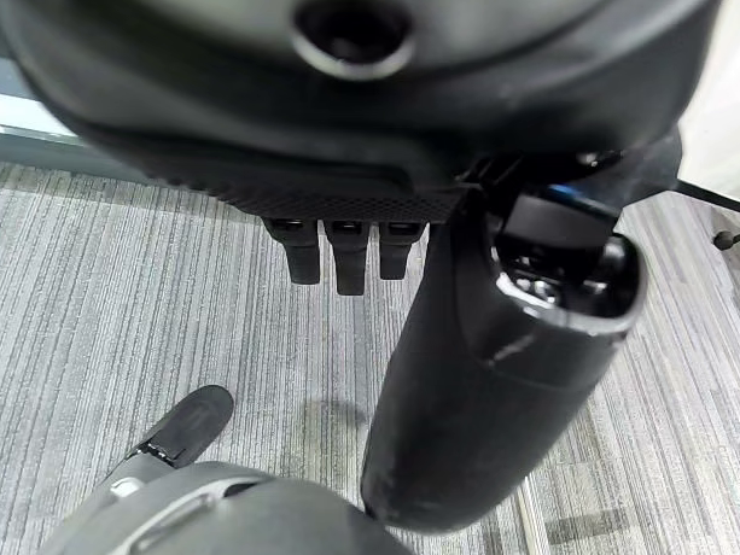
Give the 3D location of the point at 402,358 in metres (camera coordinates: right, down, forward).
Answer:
(0.007, 0.018, 0.081)

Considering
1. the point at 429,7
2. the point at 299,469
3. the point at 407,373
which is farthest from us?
the point at 299,469

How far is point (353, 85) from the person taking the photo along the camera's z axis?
0.163 ft

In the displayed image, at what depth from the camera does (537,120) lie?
2.04 inches

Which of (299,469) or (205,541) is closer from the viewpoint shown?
(205,541)

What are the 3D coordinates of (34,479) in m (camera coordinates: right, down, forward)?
(-0.397, 0.240, 0.443)

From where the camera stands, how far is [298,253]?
0.463ft

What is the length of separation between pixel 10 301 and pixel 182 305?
20.5cm

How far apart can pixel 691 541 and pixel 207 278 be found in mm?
963

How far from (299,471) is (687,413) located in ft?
2.623

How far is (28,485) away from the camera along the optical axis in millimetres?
439

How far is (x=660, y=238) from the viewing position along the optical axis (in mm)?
970

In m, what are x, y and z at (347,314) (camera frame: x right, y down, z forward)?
(-0.041, 0.065, 0.645)

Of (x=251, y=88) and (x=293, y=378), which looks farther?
(x=293, y=378)

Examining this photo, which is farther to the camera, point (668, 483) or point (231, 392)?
point (668, 483)

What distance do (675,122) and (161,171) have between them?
8.3cm

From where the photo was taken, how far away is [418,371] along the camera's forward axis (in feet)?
0.238

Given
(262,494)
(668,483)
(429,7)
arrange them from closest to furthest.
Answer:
(429,7)
(262,494)
(668,483)

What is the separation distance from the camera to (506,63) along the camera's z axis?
0.046 meters

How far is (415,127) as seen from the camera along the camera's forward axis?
5.4cm

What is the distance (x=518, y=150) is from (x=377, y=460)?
0.077 metres

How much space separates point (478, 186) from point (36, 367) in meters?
0.632

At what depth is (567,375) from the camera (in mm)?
58
